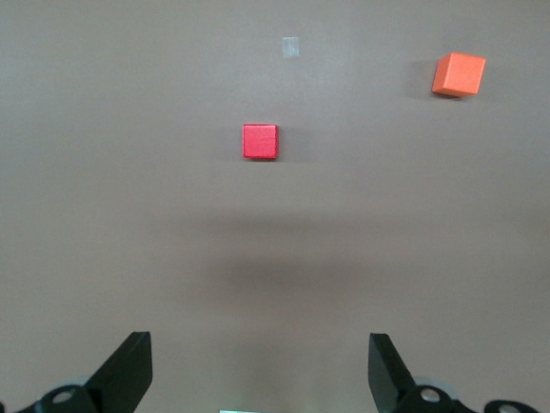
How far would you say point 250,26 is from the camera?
54.9cm

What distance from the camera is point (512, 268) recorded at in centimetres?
60.0

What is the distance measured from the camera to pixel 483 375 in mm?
643

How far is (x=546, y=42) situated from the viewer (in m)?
0.526

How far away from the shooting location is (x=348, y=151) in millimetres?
578

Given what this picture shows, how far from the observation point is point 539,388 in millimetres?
641

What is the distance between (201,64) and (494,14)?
1.445ft

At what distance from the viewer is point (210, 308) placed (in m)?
0.648

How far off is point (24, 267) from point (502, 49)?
85.9cm

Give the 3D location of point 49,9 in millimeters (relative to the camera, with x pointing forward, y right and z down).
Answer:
(561, -342, -300)

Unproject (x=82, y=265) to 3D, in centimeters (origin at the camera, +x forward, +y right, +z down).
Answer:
(64.6, -33.4, 10.1)

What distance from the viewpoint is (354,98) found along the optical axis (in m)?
0.561

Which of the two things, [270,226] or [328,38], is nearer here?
[328,38]

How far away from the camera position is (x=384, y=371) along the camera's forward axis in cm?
12.3

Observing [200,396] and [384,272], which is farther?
[200,396]

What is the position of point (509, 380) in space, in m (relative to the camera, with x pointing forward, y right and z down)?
(0.641, 0.416, 0.308)

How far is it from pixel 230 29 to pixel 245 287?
1.359 feet

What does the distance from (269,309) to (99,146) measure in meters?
0.393

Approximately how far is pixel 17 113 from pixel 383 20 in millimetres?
593

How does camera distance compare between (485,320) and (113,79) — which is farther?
(485,320)

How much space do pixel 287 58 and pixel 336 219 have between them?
10.34 inches
